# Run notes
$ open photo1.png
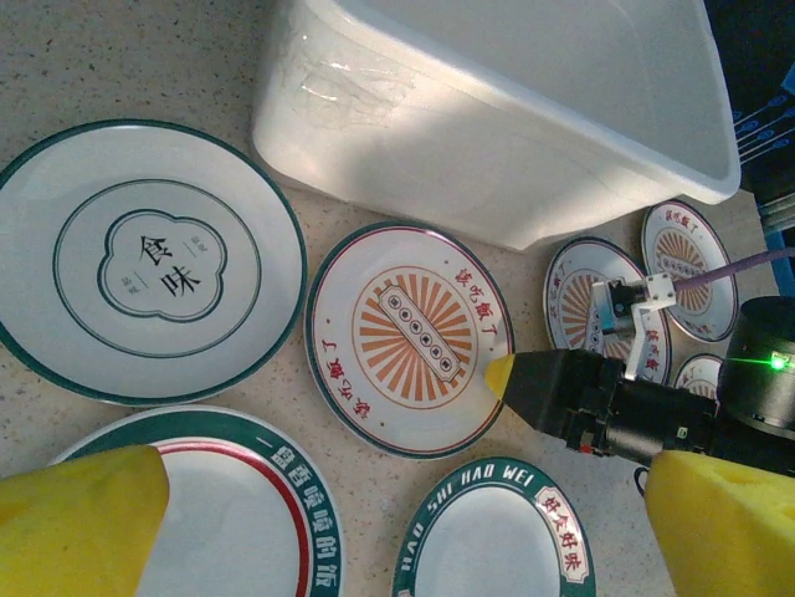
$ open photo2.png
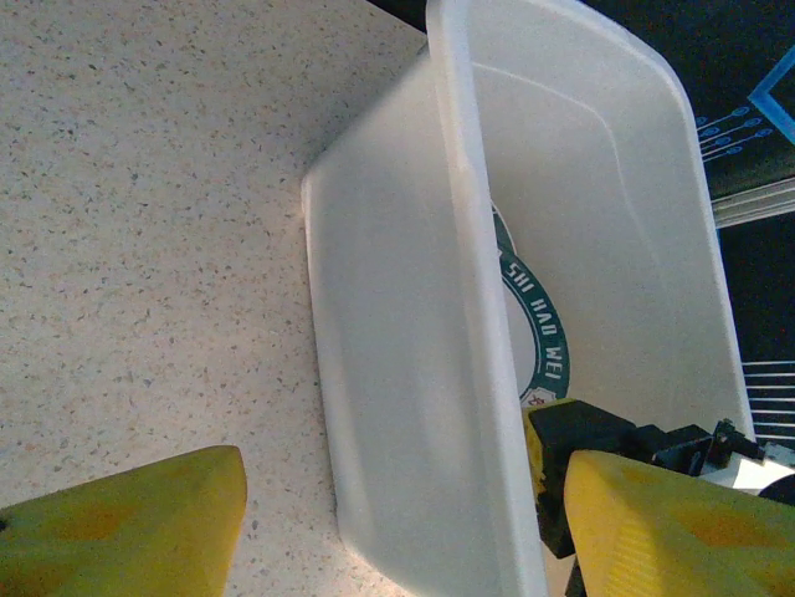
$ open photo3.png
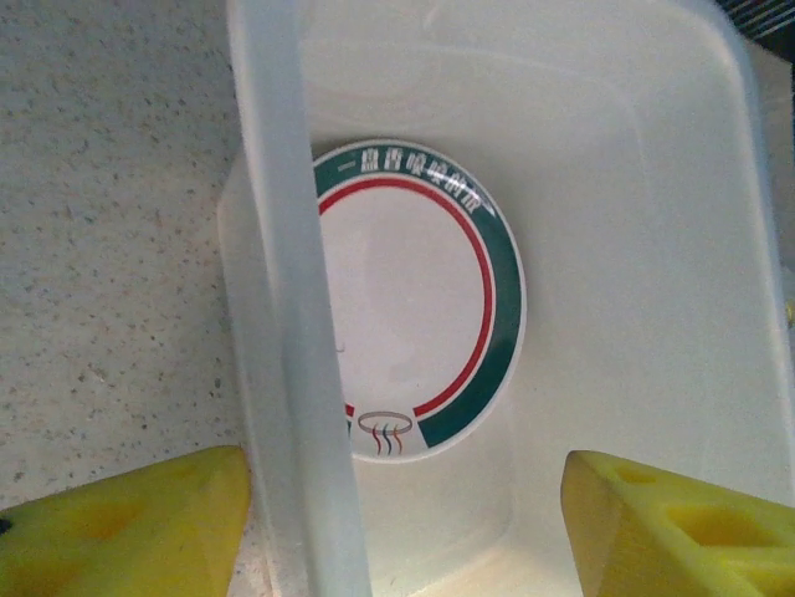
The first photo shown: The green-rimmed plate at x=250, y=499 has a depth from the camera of 29.1 centimeters.
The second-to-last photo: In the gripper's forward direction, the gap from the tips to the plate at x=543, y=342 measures 24.2 centimeters.
